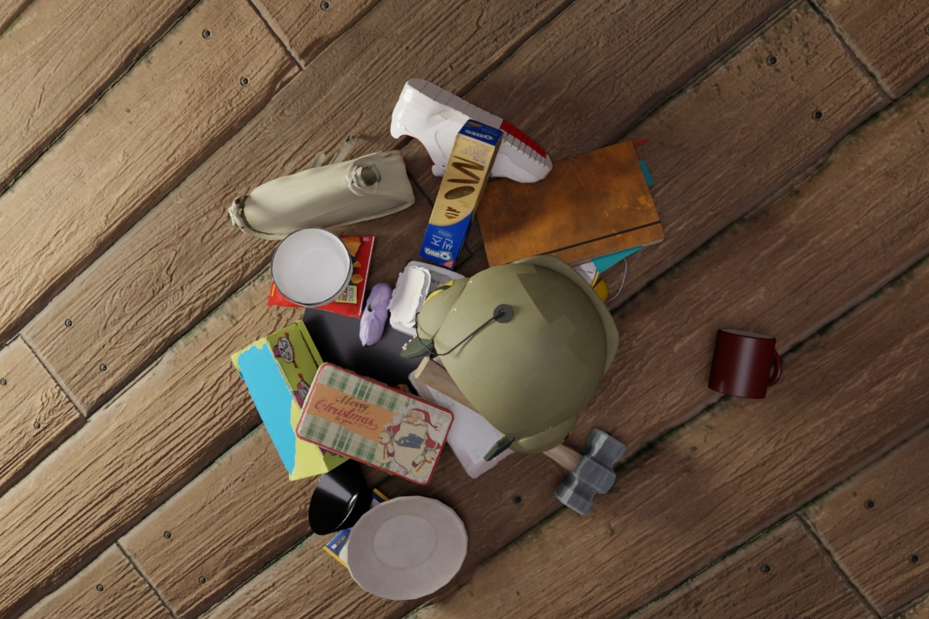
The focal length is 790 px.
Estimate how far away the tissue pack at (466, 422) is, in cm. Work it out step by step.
Opposite edges: (415, 370), (481, 475)
Actual span ≈ 18.5 cm
Span in the image = √((481 - 415)² + (475 - 370)²) = 124 px
Depth = focal length × actual span / span in the image = 790 × 18.5 / 124 = 117.9 cm
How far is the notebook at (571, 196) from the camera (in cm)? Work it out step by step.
Opposite edges: (482, 239), (650, 189)
Actual span ≈ 24.3 cm
Span in the image = √((650 - 482)² + (239 - 189)²) = 175 px
Depth = focal length × actual span / span in the image = 790 × 24.3 / 175 = 109.7 cm
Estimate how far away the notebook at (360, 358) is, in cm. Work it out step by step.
Opposite edges: (302, 319), (419, 363)
Actual span ≈ 19.2 cm
Span in the image = √((419 - 302)² + (363 - 319)²) = 125 px
Depth = focal length × actual span / span in the image = 790 × 19.2 / 125 = 121.3 cm
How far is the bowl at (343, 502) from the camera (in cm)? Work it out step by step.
Opposite edges: (339, 465), (339, 531)
Actual span ≈ 10.2 cm
Span in the image = 531 - 465 = 66 px
Depth = focal length × actual span / span in the image = 790 × 10.2 / 66 = 122.1 cm
